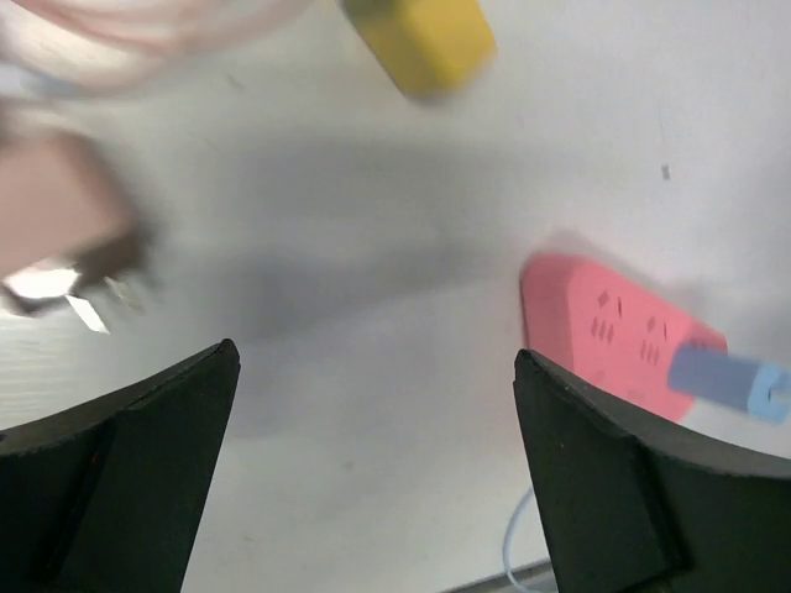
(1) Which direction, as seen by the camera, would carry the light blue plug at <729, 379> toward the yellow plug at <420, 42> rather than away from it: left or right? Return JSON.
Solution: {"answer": "left"}
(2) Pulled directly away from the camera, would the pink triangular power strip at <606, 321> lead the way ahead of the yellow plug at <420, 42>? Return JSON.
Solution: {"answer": "yes"}
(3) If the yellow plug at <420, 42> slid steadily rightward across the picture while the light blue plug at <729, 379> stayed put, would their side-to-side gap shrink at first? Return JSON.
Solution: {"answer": "yes"}
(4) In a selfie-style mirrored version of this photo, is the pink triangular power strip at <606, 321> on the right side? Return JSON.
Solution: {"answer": "no"}
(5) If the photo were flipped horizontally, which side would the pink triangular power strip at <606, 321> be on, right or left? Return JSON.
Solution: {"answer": "left"}
